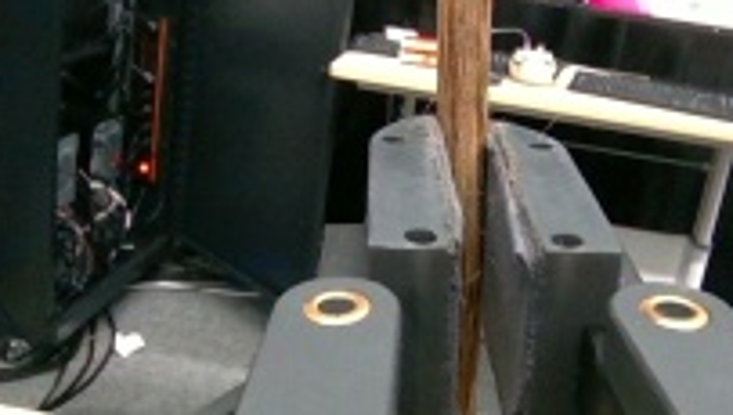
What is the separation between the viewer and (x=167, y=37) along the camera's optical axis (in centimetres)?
196.8

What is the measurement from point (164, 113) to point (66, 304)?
1.816 feet

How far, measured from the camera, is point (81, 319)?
68.91 inches

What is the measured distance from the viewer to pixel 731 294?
207.3 centimetres

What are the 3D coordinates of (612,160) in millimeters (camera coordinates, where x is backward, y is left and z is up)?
(-1947, -618, 118)

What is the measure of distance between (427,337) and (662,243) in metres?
1.915

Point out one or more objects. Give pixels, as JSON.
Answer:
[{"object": "brown wooden chopstick", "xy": [463, 1]}]

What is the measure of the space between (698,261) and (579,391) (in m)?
1.887

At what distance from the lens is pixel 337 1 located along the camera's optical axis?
1.560m

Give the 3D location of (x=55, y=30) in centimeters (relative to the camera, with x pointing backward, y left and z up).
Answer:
(-144.7, 57.0, 32.7)

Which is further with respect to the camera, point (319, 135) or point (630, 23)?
point (630, 23)

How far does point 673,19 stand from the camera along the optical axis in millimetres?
1643

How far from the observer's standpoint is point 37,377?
65.07 inches

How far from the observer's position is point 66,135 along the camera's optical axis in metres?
1.728

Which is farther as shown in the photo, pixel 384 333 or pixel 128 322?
pixel 128 322

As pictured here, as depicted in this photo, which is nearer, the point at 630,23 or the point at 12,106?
the point at 12,106

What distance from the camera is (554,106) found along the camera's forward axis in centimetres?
139.7

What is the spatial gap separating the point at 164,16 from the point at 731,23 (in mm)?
1322
